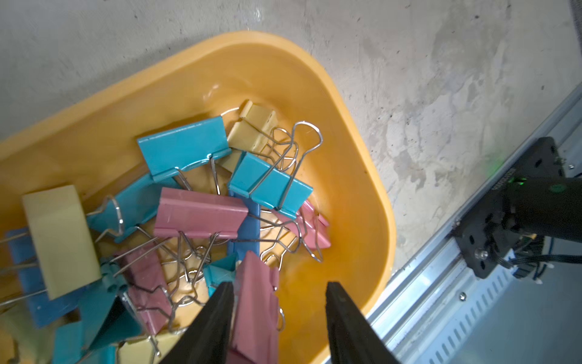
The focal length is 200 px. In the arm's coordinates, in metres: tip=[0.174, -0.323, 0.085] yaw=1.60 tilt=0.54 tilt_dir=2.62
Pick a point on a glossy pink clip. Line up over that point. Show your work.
Glossy pink clip: pixel (312, 219)
Where the gripper would land: (261, 253)
Offset right in the picture ≈ 0.046 m
Offset up in the picture ≈ 0.016 m
Picture right, in the arm's axes = (cos(yaw), sin(yaw)) = (cos(1.60), sin(1.60)) = (-0.029, 1.000)
Picture up, in the arm's axes = (-sin(yaw), cos(yaw)) = (-1.000, -0.029)
Move = offset right × picture right + offset up × picture up = 0.046 × (-0.029, 1.000) + 0.016 × (-1.000, -0.029) = (-0.017, 0.046) m
Goal = tip + move = (0.174, -0.323) + (-0.017, 0.046) = (0.157, -0.277) m
Length of the move = √((-0.017)² + 0.046²) = 0.049 m
Lined up already (within 0.02 m)? 0.049 ≥ 0.02, so no
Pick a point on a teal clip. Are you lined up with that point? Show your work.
Teal clip: pixel (180, 148)
Where the gripper would land: (261, 253)
Offset right in the picture ≈ -0.050 m
Offset up in the picture ≈ 0.066 m
Picture right, in the arm's axes = (cos(yaw), sin(yaw)) = (cos(1.60), sin(1.60)) = (-0.029, 1.000)
Picture up, in the arm's axes = (-sin(yaw), cos(yaw)) = (-1.000, -0.029)
Move = offset right × picture right + offset up × picture up = -0.050 × (-0.029, 1.000) + 0.066 × (-1.000, -0.029) = (-0.065, -0.052) m
Goal = tip + move = (0.174, -0.323) + (-0.065, -0.052) = (0.109, -0.375) m
Length of the move = √((-0.065)² + (-0.052)²) = 0.083 m
Lined up (within 0.02 m)? 0.083 ≥ 0.02, so no
